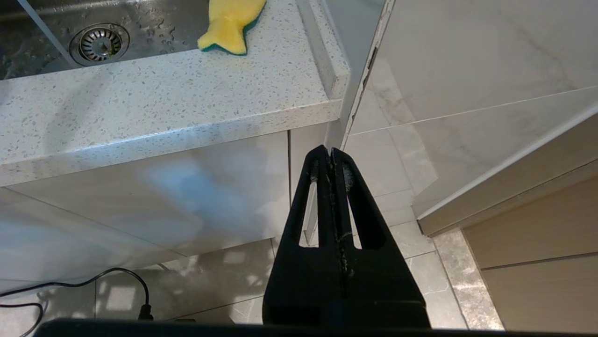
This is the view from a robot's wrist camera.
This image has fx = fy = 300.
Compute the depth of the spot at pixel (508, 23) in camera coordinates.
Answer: Somewhere near 24 centimeters.
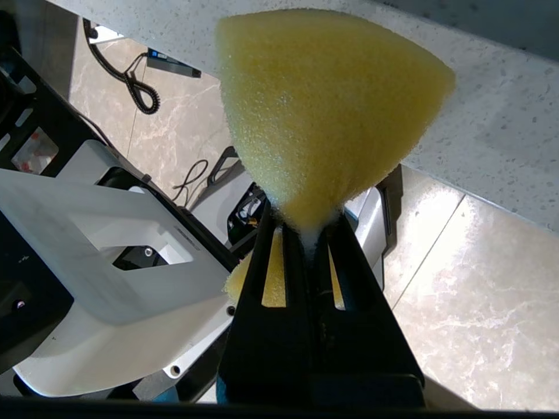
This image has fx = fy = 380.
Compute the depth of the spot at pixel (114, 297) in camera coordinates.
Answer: Somewhere near 24 centimeters.
